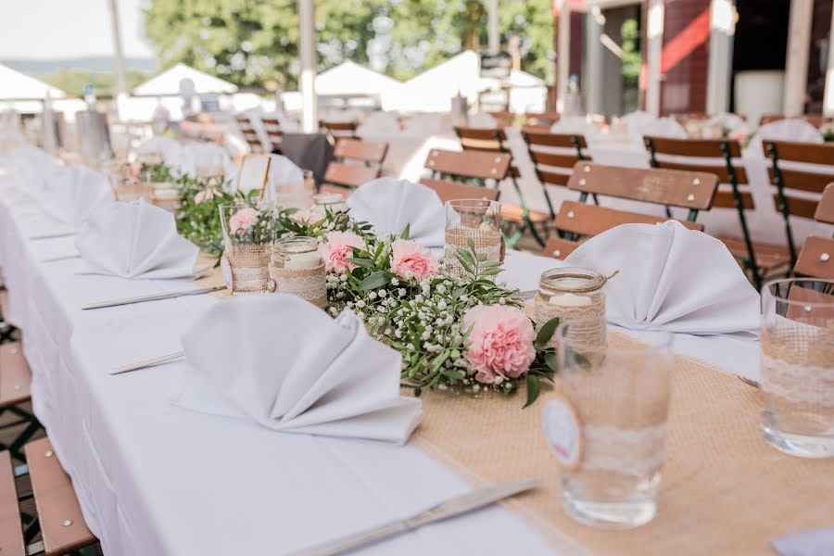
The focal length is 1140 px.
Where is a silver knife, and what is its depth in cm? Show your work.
Position in the image: (154, 298)
Edges: (82, 308), (224, 287)
Apparent span = √((224 - 82)² + (308 - 287)²) = 144 px
True span ≈ 18.4 cm
Distance = focal length · true span / apparent span = 1140 · 18.4 / 144 = 145.7 cm
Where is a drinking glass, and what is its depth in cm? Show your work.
Position in the image: (614, 427)
Edges: (611, 527), (618, 336)
Apparent span = √((618 - 611)² + (527 - 336)²) = 191 px
True span ≈ 14.3 cm
Distance = focal length · true span / apparent span = 1140 · 14.3 / 191 = 85.4 cm
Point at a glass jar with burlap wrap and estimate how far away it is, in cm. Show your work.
Position in the image: (574, 305)
Edges: (549, 270), (603, 347)
Apparent span = √((603 - 549)² + (347 - 270)²) = 94 px
True span ≈ 9.2 cm
Distance = focal length · true span / apparent span = 1140 · 9.2 / 94 = 111.6 cm
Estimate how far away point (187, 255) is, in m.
1.629
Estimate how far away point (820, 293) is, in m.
1.054
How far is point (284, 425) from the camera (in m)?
1.024
